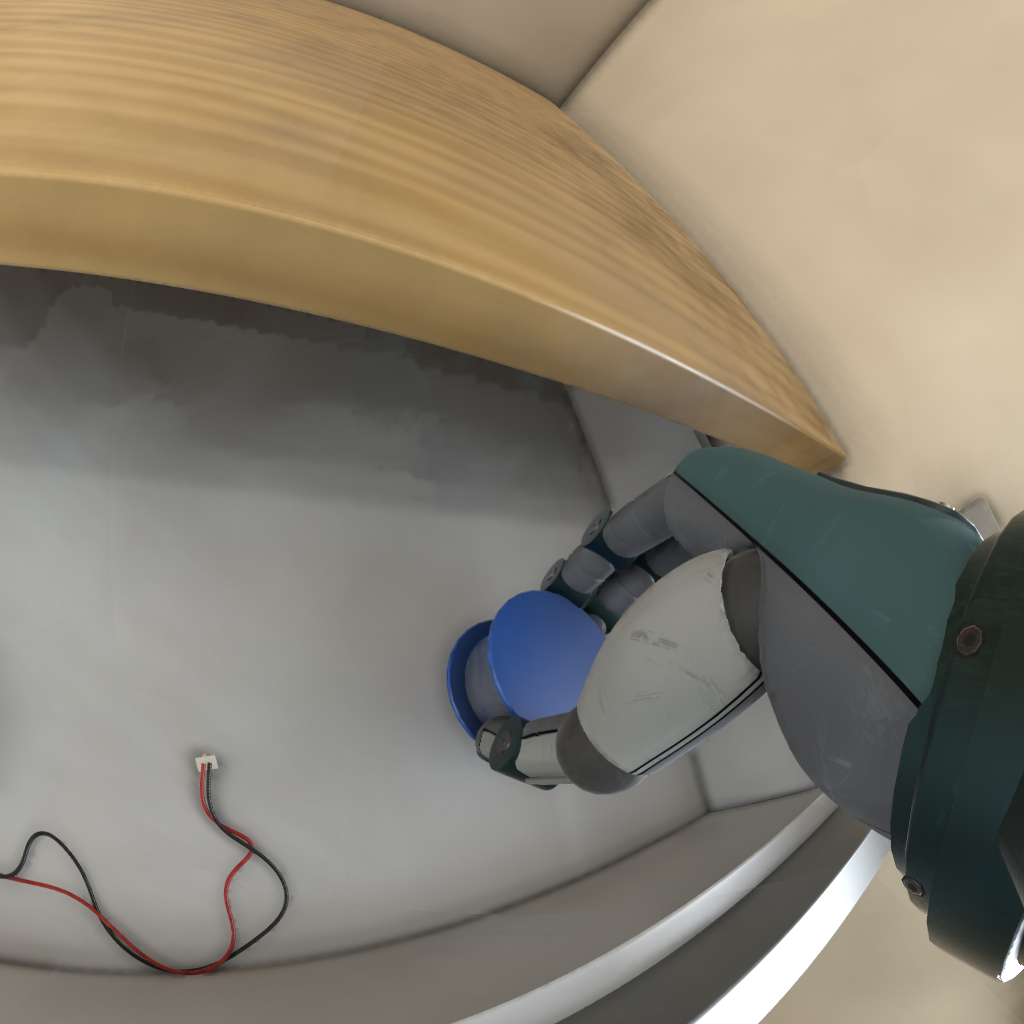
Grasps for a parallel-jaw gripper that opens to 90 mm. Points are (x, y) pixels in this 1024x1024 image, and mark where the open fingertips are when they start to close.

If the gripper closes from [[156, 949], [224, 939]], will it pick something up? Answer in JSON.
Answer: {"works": false, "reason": "misses"}

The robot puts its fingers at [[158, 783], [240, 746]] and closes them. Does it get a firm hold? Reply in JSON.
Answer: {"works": true}

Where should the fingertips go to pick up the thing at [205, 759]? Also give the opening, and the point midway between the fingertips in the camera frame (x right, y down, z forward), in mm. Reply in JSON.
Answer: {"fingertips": [[177, 800], [244, 792]], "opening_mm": 23, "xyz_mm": [-95, 90, 125]}

